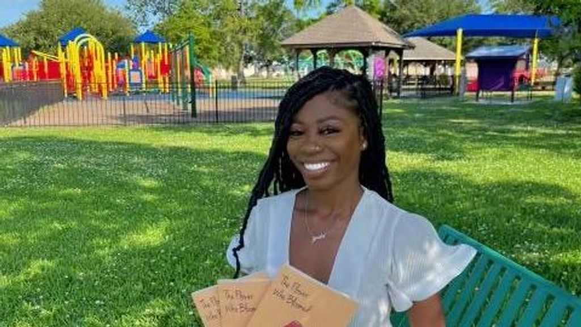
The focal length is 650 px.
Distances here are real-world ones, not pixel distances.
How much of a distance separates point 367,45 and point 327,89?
25.6 metres

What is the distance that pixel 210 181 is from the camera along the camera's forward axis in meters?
8.55

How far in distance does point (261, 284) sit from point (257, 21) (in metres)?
59.3

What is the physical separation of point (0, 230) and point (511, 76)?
26.8m

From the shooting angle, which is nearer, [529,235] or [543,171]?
[529,235]

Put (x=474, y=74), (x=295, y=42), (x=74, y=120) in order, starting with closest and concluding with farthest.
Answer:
(x=74, y=120) → (x=295, y=42) → (x=474, y=74)

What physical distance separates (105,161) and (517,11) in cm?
4875

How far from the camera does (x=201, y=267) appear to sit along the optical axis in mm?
4984

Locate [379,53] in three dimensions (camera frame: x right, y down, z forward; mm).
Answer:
(6069, -7504, 44312)

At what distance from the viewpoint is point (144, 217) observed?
6.66 metres

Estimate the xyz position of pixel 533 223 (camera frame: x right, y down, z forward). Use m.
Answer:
(2.21, 0.55, 5.89)

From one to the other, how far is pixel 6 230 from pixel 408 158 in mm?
6242

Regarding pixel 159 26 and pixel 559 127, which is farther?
pixel 159 26

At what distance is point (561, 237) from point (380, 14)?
61.6 meters

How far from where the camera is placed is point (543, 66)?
200 ft

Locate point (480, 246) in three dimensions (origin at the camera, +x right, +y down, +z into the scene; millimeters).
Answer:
(818, 356, 2793)

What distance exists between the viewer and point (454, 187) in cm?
776

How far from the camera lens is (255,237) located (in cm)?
225

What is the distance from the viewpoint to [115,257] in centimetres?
532

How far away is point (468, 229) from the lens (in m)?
5.75

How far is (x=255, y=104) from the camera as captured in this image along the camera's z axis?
27422 millimetres

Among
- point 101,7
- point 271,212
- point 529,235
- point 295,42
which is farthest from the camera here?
point 101,7

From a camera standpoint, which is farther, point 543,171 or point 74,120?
point 74,120
